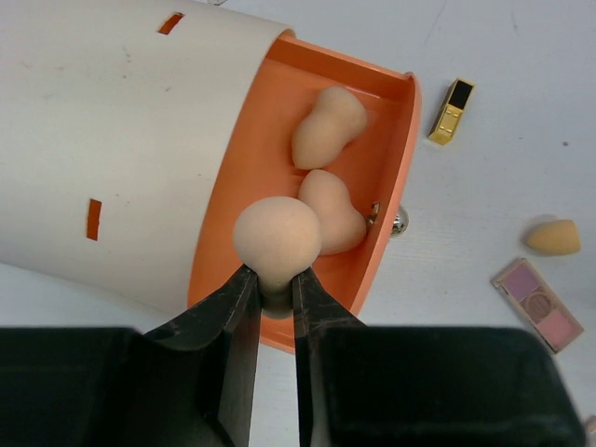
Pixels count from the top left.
How far apart are the fingertips and the pink palette seen at (520, 283)?
A) 23.7 centimetres
B) 38.5 centimetres
Answer: B) 38.5 centimetres
